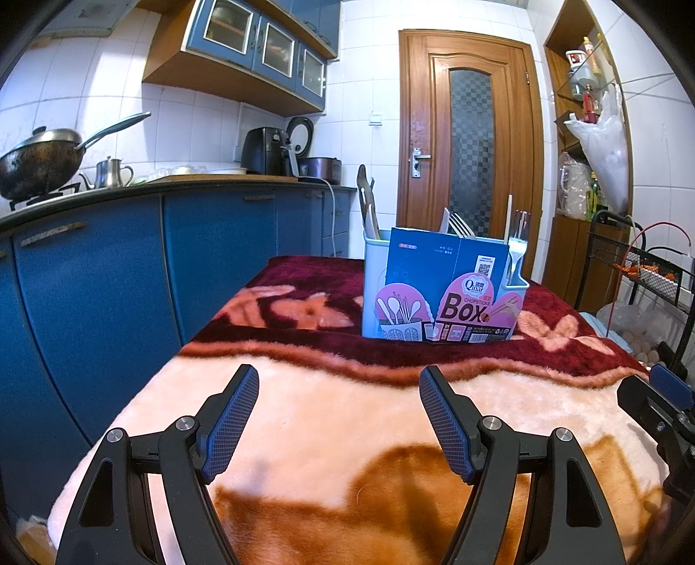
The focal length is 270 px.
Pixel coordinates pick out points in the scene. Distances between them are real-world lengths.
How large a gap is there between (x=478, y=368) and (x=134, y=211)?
0.66 meters

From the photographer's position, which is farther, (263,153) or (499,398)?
(263,153)

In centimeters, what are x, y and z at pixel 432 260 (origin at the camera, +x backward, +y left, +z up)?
(-23.2, -8.2, 3.3)

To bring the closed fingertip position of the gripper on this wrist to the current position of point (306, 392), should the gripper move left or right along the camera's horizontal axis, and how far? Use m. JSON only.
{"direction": "left", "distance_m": 0.026}

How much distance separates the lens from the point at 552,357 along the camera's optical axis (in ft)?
0.74

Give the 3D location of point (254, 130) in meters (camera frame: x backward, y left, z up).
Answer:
(-1.046, 0.415, 0.791)

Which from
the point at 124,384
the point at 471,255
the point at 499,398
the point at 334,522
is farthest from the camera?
the point at 124,384

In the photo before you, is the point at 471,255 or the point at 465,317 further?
the point at 465,317

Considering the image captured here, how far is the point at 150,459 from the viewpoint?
0.05 meters

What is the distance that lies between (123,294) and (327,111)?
1585 millimetres

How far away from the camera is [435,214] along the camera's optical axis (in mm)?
1406

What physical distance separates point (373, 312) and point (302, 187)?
923mm

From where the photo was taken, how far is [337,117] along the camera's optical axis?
1.42m

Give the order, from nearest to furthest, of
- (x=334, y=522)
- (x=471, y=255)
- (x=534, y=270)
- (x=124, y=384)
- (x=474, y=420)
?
(x=474, y=420)
(x=334, y=522)
(x=471, y=255)
(x=124, y=384)
(x=534, y=270)

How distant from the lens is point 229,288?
0.77 meters

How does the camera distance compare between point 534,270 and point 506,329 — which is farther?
point 534,270

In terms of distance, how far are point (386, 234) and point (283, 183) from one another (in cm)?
73.6

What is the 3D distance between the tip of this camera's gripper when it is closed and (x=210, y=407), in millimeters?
68

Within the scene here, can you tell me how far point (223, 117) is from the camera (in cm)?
106.9

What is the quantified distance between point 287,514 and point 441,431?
0.296 feet

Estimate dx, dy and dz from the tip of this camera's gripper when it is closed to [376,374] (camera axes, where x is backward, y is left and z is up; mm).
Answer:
(-83, -29, -29)

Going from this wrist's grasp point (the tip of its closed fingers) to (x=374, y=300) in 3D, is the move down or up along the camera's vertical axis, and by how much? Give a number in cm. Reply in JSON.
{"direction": "up", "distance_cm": 3.1}

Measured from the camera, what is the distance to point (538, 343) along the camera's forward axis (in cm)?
25.2

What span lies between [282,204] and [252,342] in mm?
801

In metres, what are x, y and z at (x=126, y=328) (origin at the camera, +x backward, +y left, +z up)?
(-0.456, 0.483, -0.071)

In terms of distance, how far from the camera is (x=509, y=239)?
0.885ft

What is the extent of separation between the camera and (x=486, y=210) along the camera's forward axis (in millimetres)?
1293
